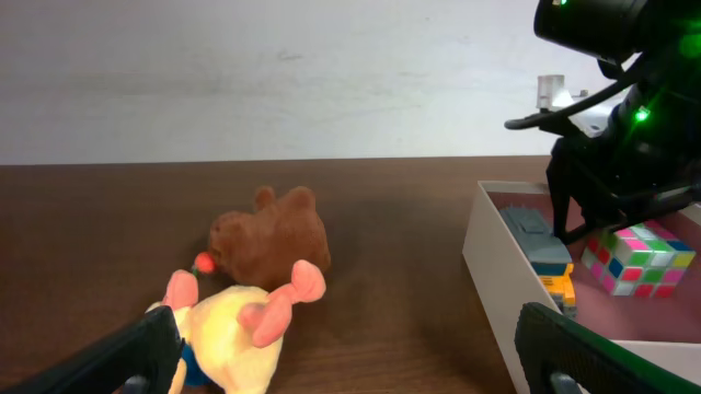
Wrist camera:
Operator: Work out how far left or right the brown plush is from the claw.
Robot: 7.9 centimeters to the left
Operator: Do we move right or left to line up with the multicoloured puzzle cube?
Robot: right
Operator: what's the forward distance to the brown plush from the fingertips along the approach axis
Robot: 20.2 centimeters
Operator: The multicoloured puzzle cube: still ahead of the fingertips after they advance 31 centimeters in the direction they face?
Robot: no
